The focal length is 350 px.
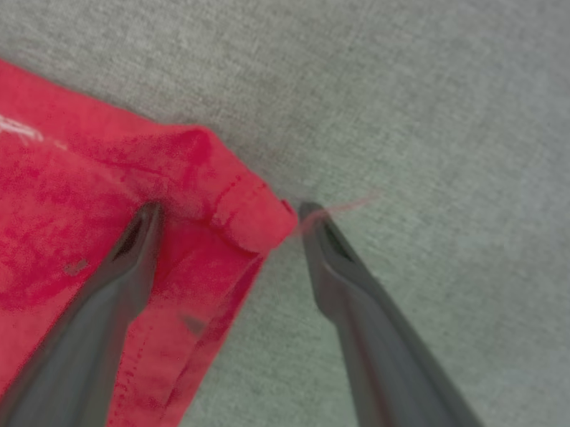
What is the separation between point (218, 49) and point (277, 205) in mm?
44

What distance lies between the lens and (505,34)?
10.6cm

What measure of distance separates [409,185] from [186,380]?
9.0 cm

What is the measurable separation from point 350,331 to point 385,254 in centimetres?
4.1

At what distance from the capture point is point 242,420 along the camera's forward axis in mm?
117

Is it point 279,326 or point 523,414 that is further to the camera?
point 523,414

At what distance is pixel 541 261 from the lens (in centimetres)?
12.8

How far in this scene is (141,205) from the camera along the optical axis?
0.090m

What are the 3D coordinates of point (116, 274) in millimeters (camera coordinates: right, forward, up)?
(-37, 74, -14)

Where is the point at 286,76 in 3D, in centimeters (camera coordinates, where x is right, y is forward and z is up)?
(0.0, 9.2, 3.7)

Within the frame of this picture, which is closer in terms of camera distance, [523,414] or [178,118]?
[178,118]

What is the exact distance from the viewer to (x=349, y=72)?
9.7 centimetres

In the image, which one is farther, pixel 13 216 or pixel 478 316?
pixel 478 316

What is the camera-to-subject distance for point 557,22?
11.0 centimetres

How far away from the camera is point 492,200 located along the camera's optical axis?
0.385 feet

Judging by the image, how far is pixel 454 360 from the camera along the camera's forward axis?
13.0cm

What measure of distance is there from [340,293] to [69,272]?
0.235 ft

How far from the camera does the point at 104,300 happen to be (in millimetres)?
69

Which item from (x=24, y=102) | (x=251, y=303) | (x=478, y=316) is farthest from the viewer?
(x=478, y=316)

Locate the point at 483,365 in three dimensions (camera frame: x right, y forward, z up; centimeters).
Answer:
(6.8, 13.4, -5.2)

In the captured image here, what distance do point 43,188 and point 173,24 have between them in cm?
5.4

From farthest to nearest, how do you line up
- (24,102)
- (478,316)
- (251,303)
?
(478,316)
(251,303)
(24,102)

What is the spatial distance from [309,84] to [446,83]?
1.58 inches
